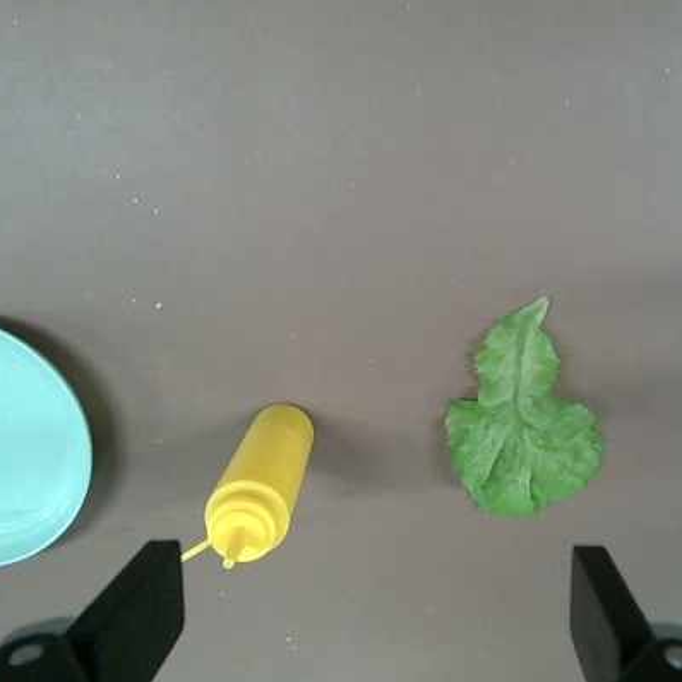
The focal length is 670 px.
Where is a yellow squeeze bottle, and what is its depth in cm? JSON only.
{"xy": [249, 508], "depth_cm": 36.1}
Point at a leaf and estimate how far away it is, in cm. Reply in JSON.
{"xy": [523, 448], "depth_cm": 50.2}
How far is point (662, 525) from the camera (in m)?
0.529
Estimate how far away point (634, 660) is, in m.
0.106
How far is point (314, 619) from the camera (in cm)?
54.4
